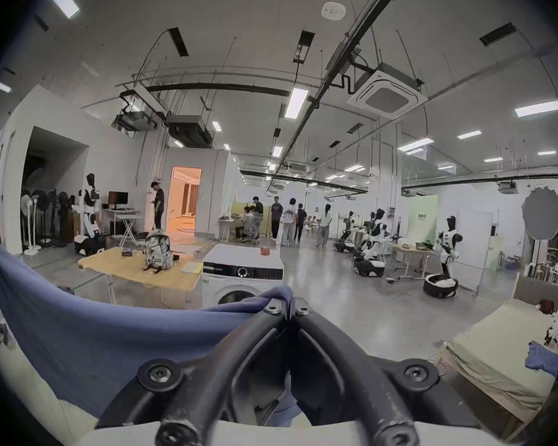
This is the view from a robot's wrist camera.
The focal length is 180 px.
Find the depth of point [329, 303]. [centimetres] Estimated at 251.2 cm.
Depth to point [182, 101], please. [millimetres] Looks like 4989 mm.
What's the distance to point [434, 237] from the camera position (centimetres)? It's roughly 330.2 cm from the lens.
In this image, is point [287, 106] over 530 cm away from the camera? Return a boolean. False
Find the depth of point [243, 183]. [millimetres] About 7598 mm.
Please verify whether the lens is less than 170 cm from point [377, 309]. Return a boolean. False
